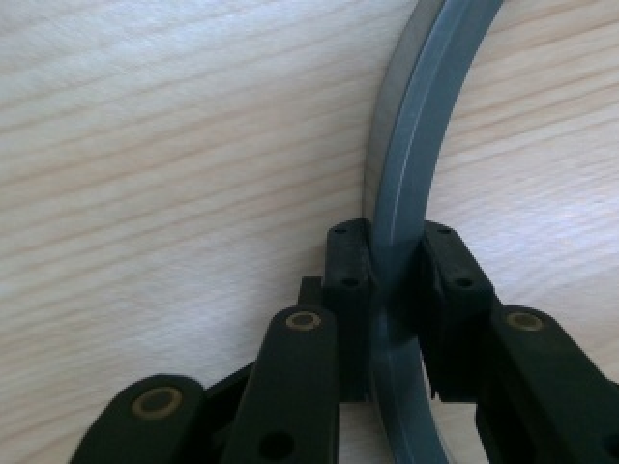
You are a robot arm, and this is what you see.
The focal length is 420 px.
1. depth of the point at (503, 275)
Roughly 112 mm.
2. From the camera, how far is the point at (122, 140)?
It's roughly 105 mm from the lens.
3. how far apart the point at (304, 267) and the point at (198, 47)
Around 59 mm, point to point.
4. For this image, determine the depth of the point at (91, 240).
The depth is 109 mm.
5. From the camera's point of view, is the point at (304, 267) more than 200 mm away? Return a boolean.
False
